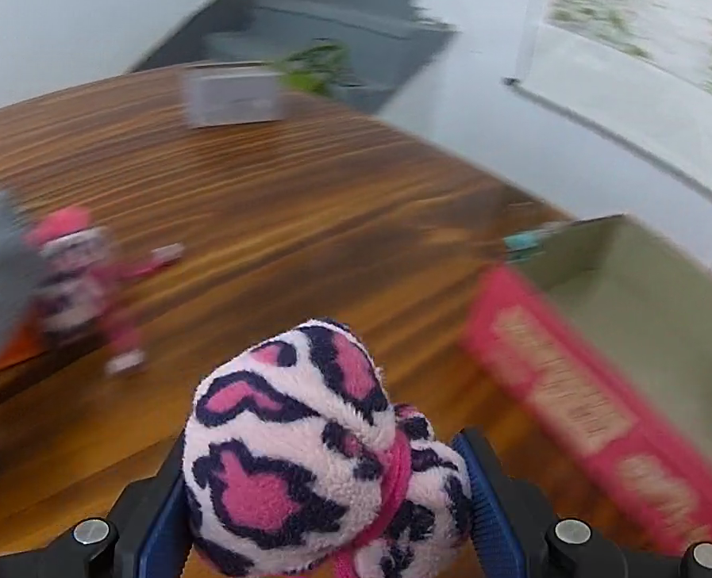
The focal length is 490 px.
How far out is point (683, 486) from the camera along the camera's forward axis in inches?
6.98

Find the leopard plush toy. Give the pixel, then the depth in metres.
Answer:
(316, 457), 0.081 metres

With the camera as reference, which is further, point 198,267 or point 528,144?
point 528,144

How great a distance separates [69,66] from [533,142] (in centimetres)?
165.5

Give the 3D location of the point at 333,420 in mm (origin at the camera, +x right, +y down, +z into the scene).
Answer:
(-4, 24, 86)

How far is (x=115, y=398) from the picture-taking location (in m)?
0.22

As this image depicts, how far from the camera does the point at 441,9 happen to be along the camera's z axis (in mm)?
1410

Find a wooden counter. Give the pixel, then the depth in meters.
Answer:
(341, 227), 0.378 meters

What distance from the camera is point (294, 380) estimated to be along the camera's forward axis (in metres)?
0.09

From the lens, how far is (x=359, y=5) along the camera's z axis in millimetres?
1709

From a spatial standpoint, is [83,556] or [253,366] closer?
[83,556]

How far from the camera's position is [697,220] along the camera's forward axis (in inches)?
39.27

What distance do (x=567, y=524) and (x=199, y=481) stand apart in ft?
0.22

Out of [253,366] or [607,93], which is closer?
[253,366]

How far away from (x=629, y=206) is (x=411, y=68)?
768mm

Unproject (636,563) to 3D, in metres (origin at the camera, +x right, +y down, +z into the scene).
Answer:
(0.051, 0.048, 0.067)

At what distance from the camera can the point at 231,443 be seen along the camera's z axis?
8.2cm

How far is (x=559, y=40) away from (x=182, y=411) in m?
1.34

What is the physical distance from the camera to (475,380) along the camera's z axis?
26.8 centimetres
